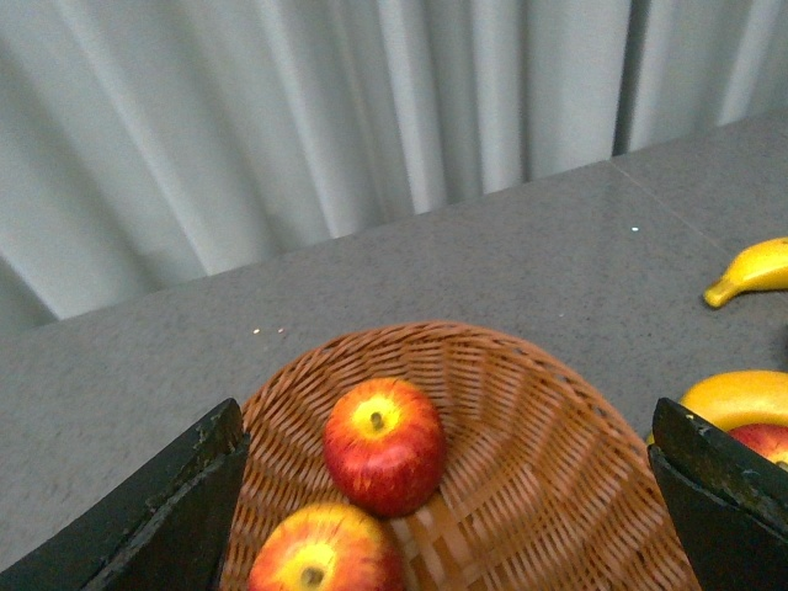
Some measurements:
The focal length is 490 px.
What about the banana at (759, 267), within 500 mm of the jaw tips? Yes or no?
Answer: Yes
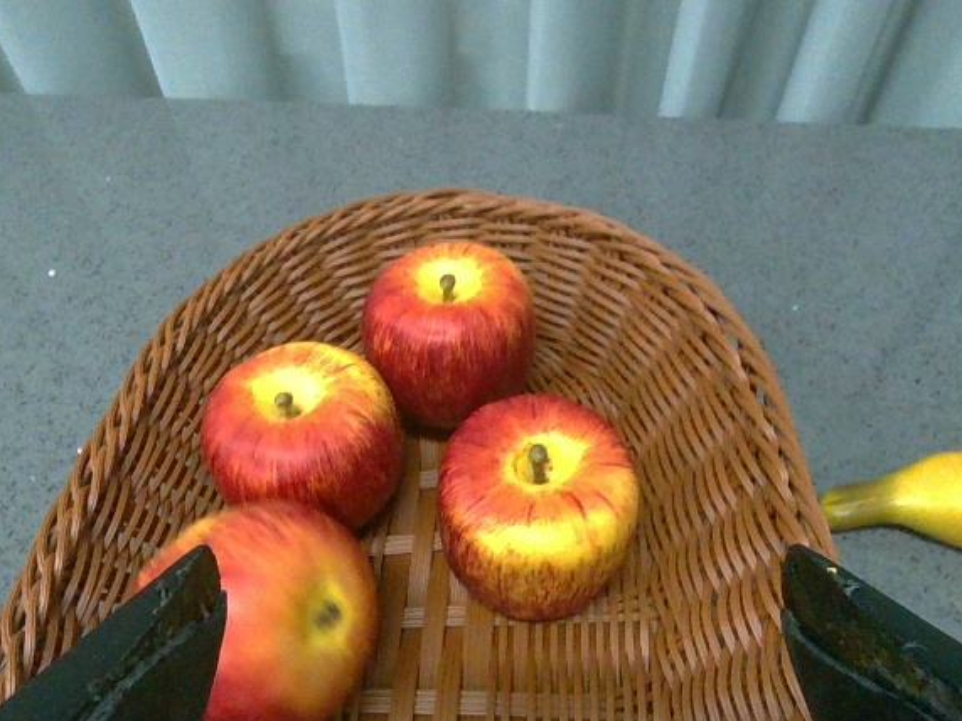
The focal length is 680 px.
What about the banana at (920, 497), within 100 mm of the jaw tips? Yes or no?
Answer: No
